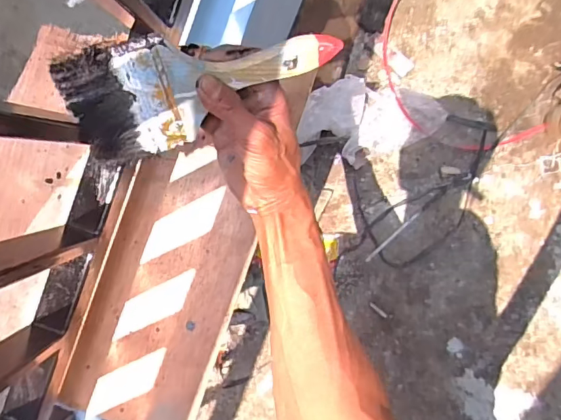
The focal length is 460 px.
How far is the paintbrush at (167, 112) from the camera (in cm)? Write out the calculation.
Edges: (72, 113), (341, 39)
Physical span across the line of sight ≈ 20.6 cm
Span in the image = √((341 - 72)² + (113 - 39)²) = 279 px
Distance = focal length · physical span / span in the image = 460 · 20.6 / 279 = 34.0 cm
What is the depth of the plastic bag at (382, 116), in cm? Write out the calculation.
Edges: (309, 95), (434, 132)
Physical span across the line of sight ≈ 24.7 cm
Span in the image = √((434 - 309)² + (132 - 95)²) = 130 px
Distance = focal length · physical span / span in the image = 460 · 24.7 / 130 = 87.4 cm
